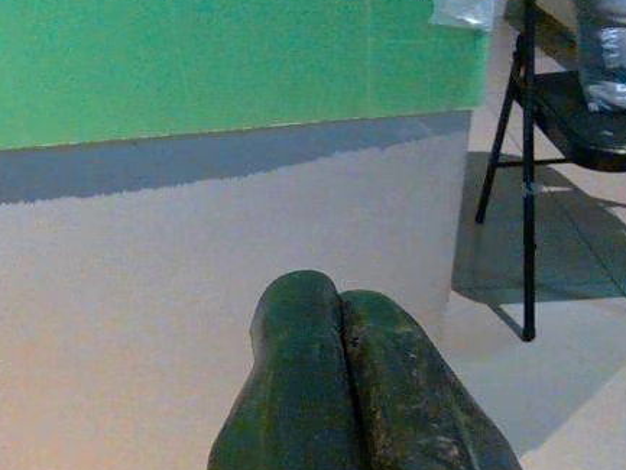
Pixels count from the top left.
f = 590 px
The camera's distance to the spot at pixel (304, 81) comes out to 37.2 centimeters.
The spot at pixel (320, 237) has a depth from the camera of 46.2 centimeters.
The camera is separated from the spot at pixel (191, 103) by 38.2 centimeters.
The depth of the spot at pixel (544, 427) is 89.5 centimeters.
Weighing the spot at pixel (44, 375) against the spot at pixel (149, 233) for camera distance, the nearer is the spot at pixel (149, 233).
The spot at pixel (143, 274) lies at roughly 47.0 centimeters from the camera.
